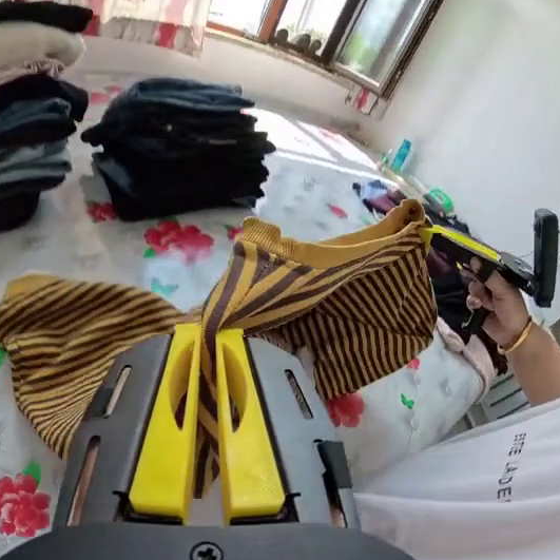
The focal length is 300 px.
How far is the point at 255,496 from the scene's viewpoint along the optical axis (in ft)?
0.19

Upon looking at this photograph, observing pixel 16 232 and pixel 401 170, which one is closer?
pixel 16 232

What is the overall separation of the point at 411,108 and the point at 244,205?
194.2 centimetres

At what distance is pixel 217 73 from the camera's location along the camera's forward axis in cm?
166.4

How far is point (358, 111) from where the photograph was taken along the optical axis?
7.369 ft

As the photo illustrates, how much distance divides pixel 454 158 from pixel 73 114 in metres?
2.26

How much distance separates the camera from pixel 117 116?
525 mm

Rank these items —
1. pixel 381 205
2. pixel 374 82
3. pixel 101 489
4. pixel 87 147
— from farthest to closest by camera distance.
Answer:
pixel 374 82
pixel 381 205
pixel 87 147
pixel 101 489

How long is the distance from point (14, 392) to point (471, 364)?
1101 millimetres

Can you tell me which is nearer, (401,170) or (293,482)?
(293,482)

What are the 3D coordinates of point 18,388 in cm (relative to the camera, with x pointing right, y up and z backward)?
(-33.4, -13.3, -26.6)

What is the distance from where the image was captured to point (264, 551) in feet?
0.14

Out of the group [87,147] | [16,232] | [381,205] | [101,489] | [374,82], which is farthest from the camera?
[374,82]

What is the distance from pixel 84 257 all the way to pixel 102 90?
1.23 meters

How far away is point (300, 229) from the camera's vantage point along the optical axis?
33.83 inches

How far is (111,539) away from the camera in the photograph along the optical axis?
35mm

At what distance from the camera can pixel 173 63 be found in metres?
1.48

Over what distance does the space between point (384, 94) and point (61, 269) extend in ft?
7.49

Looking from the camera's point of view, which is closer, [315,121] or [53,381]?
[53,381]

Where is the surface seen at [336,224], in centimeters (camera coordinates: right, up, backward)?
(19.2, 18.6, -99.6)

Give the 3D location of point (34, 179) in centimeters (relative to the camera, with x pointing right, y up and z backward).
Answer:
(-43.7, 20.8, -41.5)

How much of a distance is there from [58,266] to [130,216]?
20.3cm

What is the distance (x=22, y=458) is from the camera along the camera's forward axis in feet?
0.73
